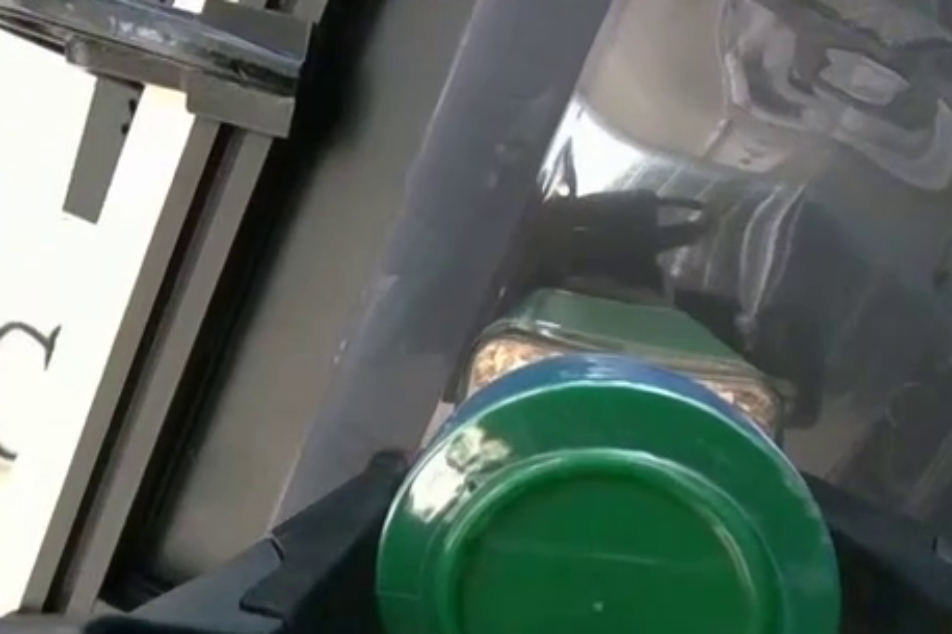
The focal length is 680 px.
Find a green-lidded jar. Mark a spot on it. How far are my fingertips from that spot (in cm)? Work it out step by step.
Where the fingertips would meet: pixel (573, 486), depth: about 11.0 cm
Green-lidded jar: pixel (610, 568), depth: about 6.8 cm
Ahead = object depth - fingertip depth = 6.8 - 11.0 = -4.2 cm
Right of the fingertips: about 0.0 cm
Down from the fingertips: about 0.1 cm
Straight-line distance = sqrt(ahead^2 + right^2 + down^2) = sqrt((-4.2)^2 + 0.0^2 + 0.1^2) = 4.2 cm
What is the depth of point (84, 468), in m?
0.17
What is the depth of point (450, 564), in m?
0.07
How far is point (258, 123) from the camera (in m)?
0.15
